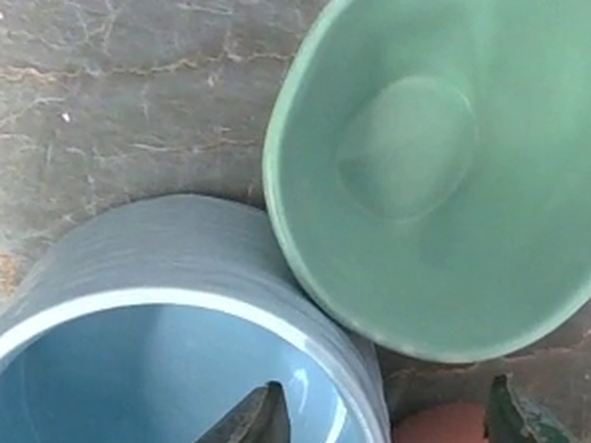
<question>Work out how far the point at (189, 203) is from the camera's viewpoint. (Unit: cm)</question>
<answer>23.4 cm</answer>
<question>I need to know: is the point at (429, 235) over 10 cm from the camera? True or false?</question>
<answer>true</answer>
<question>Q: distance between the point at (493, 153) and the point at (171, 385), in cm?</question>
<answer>11.2 cm</answer>
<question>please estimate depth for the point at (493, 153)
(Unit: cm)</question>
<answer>23.4 cm</answer>
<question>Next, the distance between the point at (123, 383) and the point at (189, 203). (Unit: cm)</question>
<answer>5.6 cm</answer>
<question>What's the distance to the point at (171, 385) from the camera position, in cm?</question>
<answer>25.0 cm</answer>
